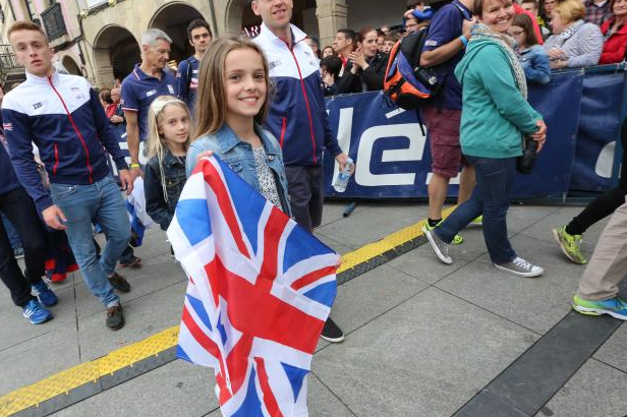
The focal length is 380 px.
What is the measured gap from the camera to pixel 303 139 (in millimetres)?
2323

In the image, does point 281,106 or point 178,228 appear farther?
point 281,106

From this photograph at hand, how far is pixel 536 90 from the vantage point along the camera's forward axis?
3878 millimetres

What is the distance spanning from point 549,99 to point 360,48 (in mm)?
2363

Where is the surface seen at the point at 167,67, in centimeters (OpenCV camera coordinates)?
(-162, -155, 406)

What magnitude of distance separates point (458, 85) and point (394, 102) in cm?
54

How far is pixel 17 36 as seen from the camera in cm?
233

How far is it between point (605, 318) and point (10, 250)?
4.25 meters

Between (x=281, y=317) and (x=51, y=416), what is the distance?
1.52 m

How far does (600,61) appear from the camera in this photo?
4.35 meters

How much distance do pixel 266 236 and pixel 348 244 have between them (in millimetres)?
2499

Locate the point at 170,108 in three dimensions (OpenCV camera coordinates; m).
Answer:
(-1.09, -0.76, 2.79)

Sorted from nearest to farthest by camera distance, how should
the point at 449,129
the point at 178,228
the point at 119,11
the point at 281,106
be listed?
the point at 178,228
the point at 281,106
the point at 449,129
the point at 119,11

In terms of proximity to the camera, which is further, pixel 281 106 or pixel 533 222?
pixel 533 222

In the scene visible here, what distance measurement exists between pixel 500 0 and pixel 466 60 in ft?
1.30

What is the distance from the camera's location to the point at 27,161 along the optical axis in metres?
2.41

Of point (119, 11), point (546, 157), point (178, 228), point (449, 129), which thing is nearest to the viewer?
point (178, 228)

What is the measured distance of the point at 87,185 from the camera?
8.70 ft

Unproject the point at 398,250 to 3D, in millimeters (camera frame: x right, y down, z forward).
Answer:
(751, 380, 3444)

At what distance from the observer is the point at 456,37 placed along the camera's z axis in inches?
119

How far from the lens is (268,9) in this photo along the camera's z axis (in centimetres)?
221

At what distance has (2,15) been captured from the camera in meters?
23.8

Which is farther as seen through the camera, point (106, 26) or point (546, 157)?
point (106, 26)
